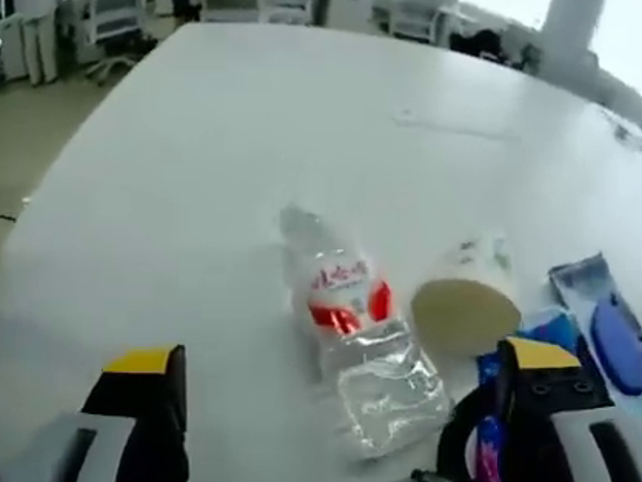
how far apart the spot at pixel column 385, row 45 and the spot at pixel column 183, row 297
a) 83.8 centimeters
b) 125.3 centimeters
a

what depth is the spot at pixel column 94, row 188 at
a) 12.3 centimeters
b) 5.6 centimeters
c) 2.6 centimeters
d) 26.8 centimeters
d

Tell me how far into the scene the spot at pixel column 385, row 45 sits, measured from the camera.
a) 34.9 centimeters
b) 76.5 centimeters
b

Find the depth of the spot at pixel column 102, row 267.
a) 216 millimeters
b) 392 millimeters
a

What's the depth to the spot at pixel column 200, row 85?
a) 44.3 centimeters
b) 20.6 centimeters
a

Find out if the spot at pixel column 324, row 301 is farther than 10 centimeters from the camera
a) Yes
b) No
a

